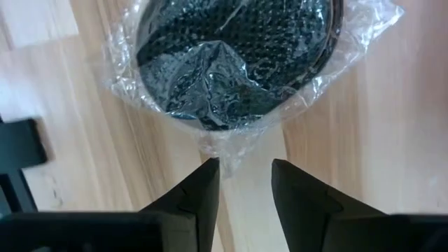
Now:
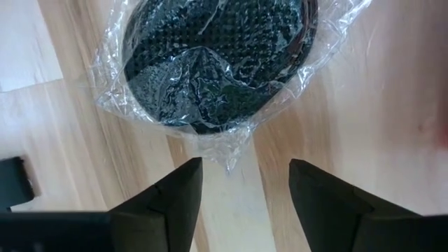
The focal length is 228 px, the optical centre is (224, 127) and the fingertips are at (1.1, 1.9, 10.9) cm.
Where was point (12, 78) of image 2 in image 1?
[25, 33]
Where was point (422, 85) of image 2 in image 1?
out of view
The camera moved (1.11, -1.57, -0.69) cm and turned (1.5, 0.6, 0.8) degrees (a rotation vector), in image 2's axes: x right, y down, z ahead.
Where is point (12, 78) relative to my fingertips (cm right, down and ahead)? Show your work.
In image 1: (25, 33)
Lens distortion: small
Corrected for the turn = (25, 33) rotated by (-1.5, -0.6, -0.8) degrees = (22, 42)
Disparity in y = 42 - 78 = -36 px
Pixels from centre = 42 - 127 = -85 px
Depth = (focal length * move down - pixels from centre * move ahead) / disparity = (228 * (-1.57) - (-85) * (-0.69)) / (-36) = (-357.96 - 58.65) / (-36) = -416.61 / (-36) = 11.6 cm
Right of the camera = (x - centre x) * depth / focal length = (12 - 224) * 11.6 / 228 = -10.8 cm
Down from the camera = (y - centre y) * depth / focal length = (78 - 127) * 11.6 / 228 = -2.5 cm
From the fingertips = (right, down, depth) - fingertips = (-10.8, -2.5, 11.6) - (1.1, 1.9, 10.9) = (-11.9, -4.4, 0.7) cm
Between the fingers? no
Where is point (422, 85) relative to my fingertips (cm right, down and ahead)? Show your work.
In image 1: out of view, so can't triangulate
Estimated depth ≈ 11.1 cm
Right of the camera ≈ 9.8 cm
Down from the camera ≈ -2.0 cm
From the fingertips = (right, down, depth) - fingertips = (9.8, -2.0, 11.1) - (1.1, 1.9, 10.9) = (8.7, -3.9, 0.2) cm
Between the fingers? no
